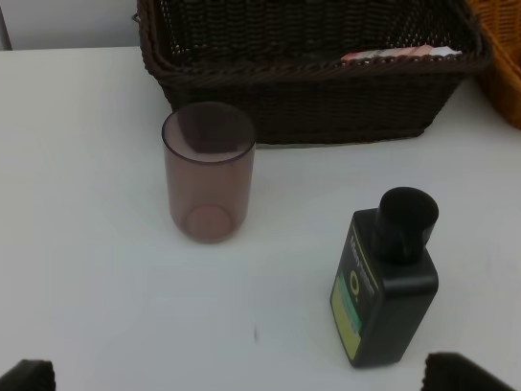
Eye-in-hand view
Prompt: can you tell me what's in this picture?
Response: a see-through pinkish-brown cup and a black bottle stand on a white surface in front of a dark woven basket, with part of an orange-brown basket at the upper right.

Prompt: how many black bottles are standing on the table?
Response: there is one black bottle.

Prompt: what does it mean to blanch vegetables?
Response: boil them briefly, then cool in ice water

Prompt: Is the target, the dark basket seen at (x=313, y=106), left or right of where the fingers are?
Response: right

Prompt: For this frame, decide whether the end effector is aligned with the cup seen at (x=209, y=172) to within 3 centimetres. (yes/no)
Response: no

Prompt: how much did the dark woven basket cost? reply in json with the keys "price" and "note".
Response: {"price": null, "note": "can't tell the price from a photo"}

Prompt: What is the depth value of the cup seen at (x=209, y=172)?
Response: approx. 40.4 centimetres

